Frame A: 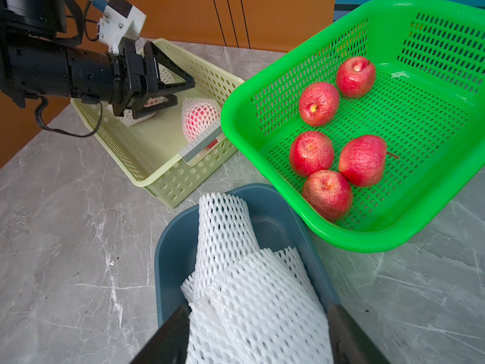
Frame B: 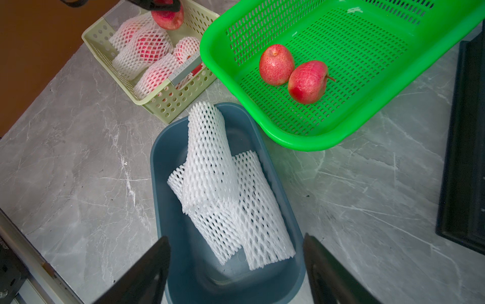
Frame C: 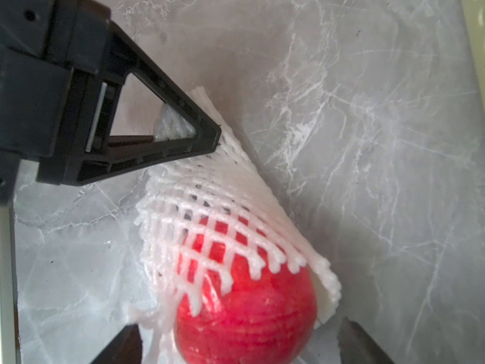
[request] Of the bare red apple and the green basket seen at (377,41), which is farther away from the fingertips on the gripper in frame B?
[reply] The green basket.
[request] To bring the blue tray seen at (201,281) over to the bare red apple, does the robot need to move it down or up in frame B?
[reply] Up.
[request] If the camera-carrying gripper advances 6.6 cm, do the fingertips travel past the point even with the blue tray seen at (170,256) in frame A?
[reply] No.
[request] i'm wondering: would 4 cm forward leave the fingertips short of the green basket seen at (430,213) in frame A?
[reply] Yes.
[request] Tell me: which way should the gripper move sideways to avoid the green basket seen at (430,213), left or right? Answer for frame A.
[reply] Left.
